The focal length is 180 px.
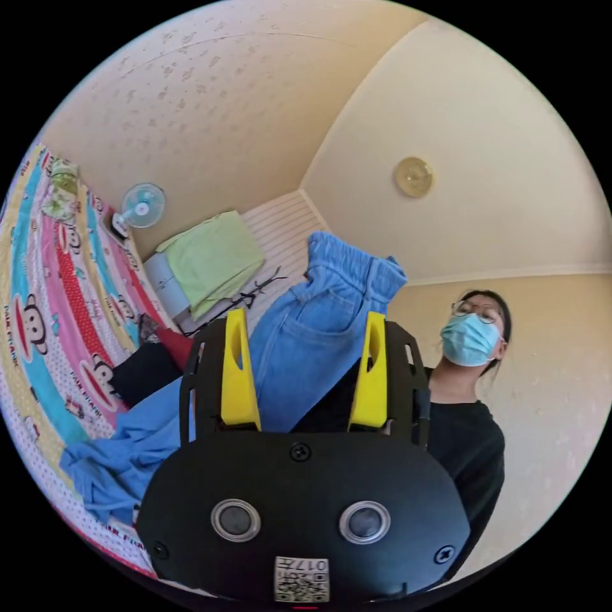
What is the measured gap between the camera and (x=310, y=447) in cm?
4.7

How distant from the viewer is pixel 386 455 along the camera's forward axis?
44mm

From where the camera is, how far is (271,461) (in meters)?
0.043

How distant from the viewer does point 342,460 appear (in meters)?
0.044

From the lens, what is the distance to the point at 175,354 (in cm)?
72.8

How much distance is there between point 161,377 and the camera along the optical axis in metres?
0.579

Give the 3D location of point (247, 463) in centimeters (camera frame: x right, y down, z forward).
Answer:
(-1.9, 4.6, 4.2)

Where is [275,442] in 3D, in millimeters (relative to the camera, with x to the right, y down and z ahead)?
(-11, 41, 48)

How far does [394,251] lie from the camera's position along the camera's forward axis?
184.3cm

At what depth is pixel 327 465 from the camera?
0.043m

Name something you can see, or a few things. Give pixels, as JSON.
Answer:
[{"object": "patterned bed cover", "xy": [44, 319]}]
